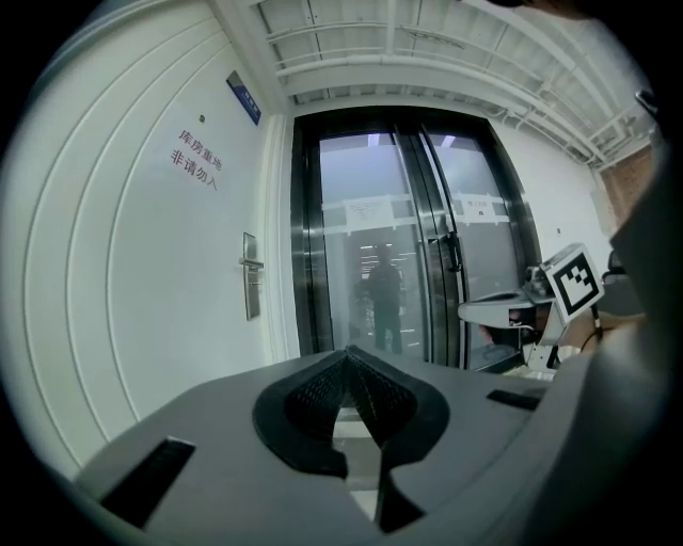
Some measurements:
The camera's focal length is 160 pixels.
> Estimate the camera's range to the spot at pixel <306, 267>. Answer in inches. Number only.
40.5
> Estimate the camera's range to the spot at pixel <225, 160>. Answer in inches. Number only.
16.6
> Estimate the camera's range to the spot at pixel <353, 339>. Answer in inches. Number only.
39.9
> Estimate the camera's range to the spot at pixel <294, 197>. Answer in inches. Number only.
38.3
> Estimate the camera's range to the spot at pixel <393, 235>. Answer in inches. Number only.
40.5
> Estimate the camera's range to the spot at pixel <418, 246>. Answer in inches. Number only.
39.8
